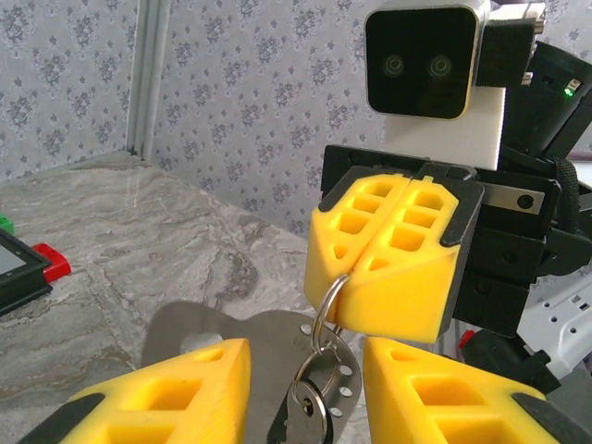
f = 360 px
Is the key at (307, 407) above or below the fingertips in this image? below
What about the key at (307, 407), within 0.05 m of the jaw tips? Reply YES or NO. YES
